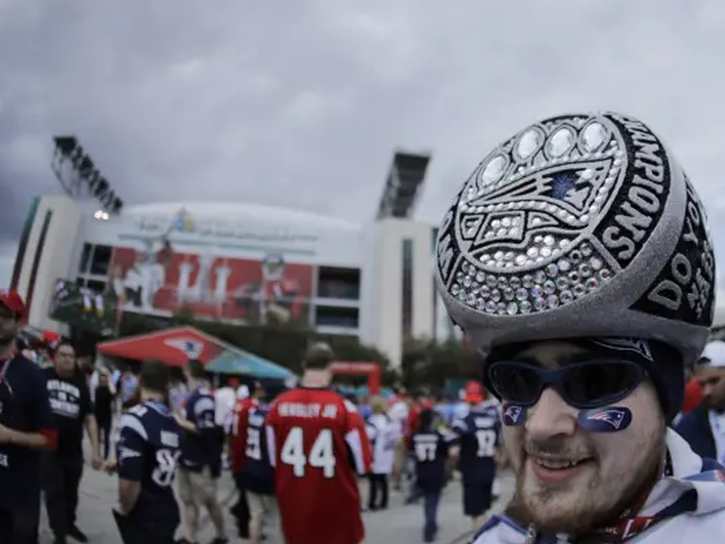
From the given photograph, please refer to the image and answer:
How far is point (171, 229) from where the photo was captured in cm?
4623

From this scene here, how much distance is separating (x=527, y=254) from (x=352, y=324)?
5515cm

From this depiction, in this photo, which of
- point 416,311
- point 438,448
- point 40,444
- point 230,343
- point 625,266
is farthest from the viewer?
point 416,311

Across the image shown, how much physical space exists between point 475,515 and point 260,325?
37.1 metres

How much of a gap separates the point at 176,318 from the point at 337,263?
27441mm

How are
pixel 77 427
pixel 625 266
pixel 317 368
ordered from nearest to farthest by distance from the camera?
pixel 625 266, pixel 317 368, pixel 77 427

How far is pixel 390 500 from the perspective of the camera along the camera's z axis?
11.0 m

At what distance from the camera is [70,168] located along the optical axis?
712 centimetres

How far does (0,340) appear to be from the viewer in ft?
11.6

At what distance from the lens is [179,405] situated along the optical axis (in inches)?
394

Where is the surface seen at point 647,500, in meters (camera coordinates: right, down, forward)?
(0.45, 0.36, 1.08)

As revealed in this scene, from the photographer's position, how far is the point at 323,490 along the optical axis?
437 centimetres

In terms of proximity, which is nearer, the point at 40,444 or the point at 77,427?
the point at 40,444

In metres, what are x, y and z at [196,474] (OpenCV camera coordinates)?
(-1.61, 1.96, 6.80)

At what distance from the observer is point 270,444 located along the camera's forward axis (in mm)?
4666

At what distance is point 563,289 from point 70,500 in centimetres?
516

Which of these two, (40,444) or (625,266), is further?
(40,444)

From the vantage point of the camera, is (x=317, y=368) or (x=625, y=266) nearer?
(x=625, y=266)

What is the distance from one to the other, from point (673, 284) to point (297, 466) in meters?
3.67

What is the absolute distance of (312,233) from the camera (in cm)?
5706

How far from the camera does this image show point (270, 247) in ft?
184

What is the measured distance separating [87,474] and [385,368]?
132ft

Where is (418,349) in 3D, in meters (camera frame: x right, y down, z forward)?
(4.04, 5.51, 49.86)
